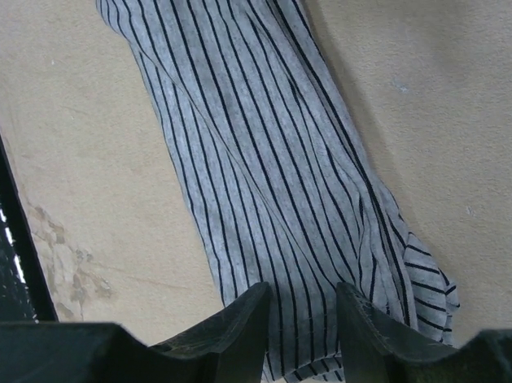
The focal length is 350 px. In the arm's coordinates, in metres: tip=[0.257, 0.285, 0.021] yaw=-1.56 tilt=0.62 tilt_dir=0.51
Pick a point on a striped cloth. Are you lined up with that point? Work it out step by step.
Striped cloth: at (304, 229)
Where the gripper would land if it went straight down: (308, 276)
Gap right in the image ≈ -0.002 m
Gap up in the image ≈ 0.022 m
Image right, in the arm's axes = (cos(yaw), sin(yaw)) = (cos(-1.56), sin(-1.56)) = (0.011, -1.000)
Image up, in the arm's axes = (-sin(yaw), cos(yaw)) = (1.000, 0.011)
Move = gap right × image right + gap up × image up = -0.002 × (0.011, -1.000) + 0.022 × (1.000, 0.011) = (0.022, 0.002) m
Goal = tip + move = (0.257, 0.285) + (0.022, 0.002) = (0.279, 0.287) m
Distance to move = √(0.022² + 0.002²) = 0.022 m
Lined up (within 0.02 m)? 0.022 ≥ 0.02, so no
